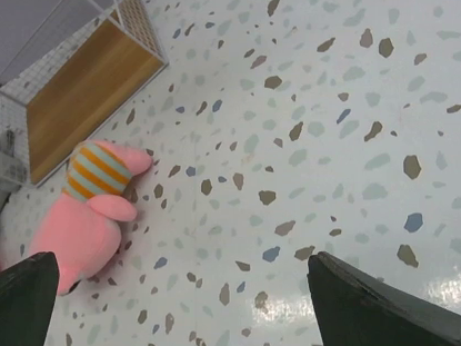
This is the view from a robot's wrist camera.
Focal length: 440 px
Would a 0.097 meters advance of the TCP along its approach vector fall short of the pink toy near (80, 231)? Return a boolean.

True

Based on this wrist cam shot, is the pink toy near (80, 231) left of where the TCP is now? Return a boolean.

True

